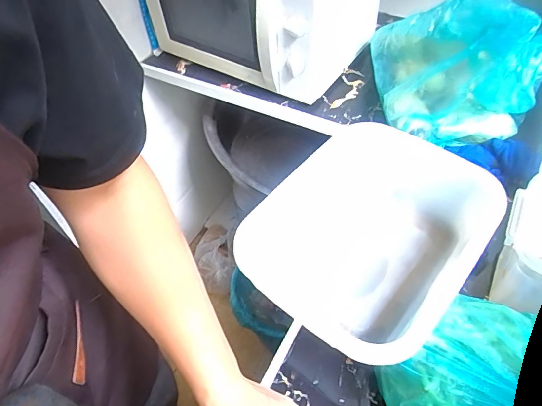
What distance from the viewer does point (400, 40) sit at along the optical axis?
0.612 m

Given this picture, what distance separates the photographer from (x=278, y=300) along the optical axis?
1.613 feet

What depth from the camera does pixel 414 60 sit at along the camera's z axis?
627 mm

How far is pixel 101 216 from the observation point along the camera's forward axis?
0.327 m

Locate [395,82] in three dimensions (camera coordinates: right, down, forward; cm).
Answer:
(20.7, -20.1, 65.7)

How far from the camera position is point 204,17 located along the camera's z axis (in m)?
0.758

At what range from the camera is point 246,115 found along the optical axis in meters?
1.061

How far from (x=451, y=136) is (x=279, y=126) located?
56.9cm

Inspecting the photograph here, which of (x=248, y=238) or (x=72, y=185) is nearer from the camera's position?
(x=72, y=185)

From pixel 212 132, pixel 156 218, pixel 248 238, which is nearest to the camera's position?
pixel 156 218

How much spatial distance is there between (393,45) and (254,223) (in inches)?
14.97

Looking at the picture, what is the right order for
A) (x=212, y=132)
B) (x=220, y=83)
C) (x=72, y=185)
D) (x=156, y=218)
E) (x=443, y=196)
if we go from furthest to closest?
(x=212, y=132), (x=220, y=83), (x=443, y=196), (x=156, y=218), (x=72, y=185)

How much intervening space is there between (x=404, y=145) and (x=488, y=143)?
0.142 meters

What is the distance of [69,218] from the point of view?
0.335 meters

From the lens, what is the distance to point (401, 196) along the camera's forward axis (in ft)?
1.898

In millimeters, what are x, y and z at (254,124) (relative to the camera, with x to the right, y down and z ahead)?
(-45, -219, 1100)

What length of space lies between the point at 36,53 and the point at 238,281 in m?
1.013

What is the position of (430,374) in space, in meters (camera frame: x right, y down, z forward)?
(0.146, 0.157, 0.362)

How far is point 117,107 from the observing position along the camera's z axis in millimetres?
275

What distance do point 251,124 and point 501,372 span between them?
87.5 cm

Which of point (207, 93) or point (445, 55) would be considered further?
point (207, 93)

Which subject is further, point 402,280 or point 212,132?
point 212,132

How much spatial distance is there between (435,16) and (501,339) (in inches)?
16.26
